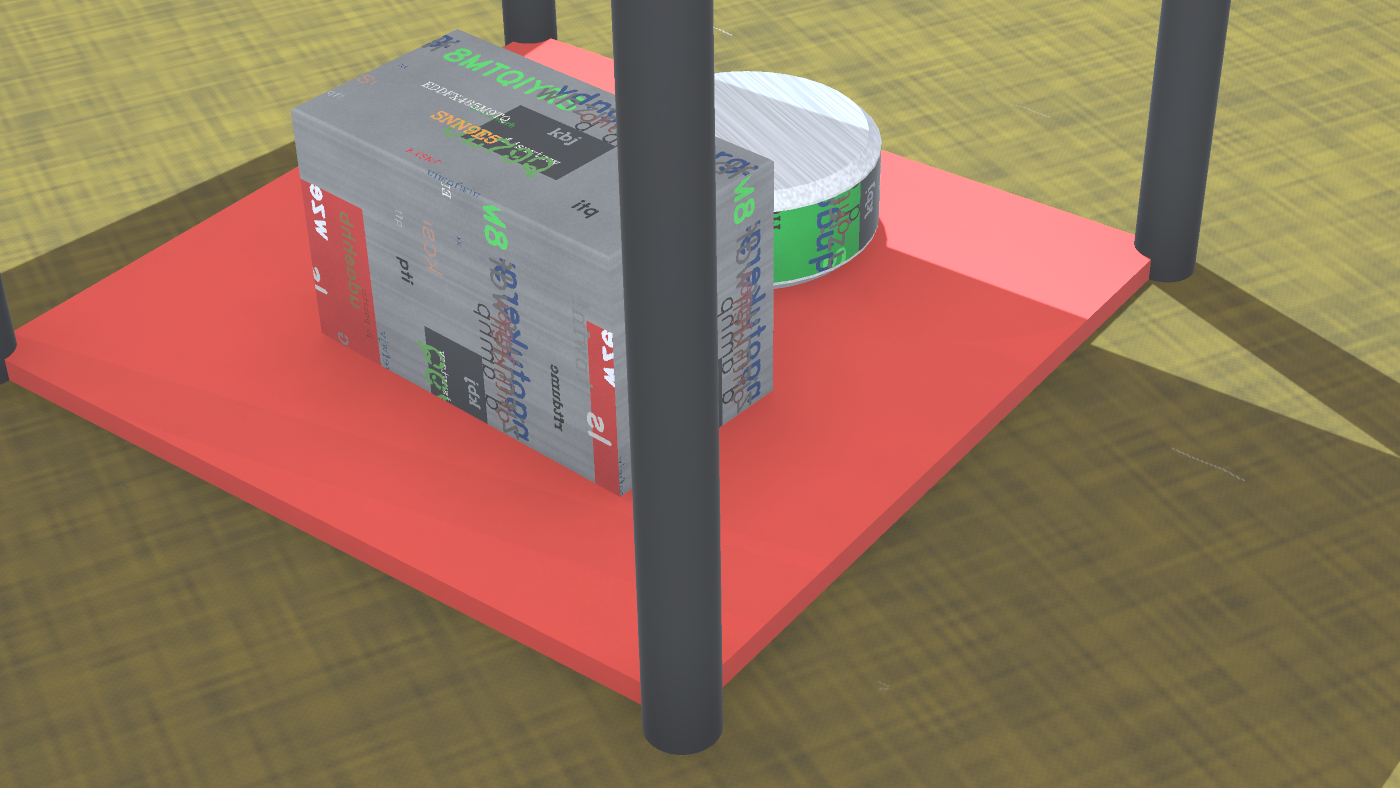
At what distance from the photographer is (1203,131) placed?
26.20 inches

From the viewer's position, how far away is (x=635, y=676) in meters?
0.543

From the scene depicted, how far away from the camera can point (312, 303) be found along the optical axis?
2.230 ft

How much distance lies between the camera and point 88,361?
2.153ft

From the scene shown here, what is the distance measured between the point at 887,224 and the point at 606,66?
0.145 m

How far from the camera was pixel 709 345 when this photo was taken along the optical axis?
1.533 ft

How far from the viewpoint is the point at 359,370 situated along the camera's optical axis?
650 mm

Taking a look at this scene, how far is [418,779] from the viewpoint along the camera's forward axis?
526 mm

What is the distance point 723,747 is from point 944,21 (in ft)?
1.292

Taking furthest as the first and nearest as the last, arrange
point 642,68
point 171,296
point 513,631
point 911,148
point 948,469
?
point 911,148 → point 171,296 → point 948,469 → point 513,631 → point 642,68

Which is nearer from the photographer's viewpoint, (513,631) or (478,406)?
(513,631)

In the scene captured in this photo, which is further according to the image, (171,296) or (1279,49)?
(1279,49)

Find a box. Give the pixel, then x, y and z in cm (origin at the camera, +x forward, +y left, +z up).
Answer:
[509, 245], at (58.0, 5.0, 3.9)

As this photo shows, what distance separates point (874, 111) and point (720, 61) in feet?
0.221

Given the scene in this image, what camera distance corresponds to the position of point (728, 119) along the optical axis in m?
0.697

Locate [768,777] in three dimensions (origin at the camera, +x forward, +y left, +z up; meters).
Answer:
(0.525, -0.016, -0.090)

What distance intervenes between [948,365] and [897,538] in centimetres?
7.3

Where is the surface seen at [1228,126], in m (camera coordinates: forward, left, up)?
(0.775, -0.184, 0.093)
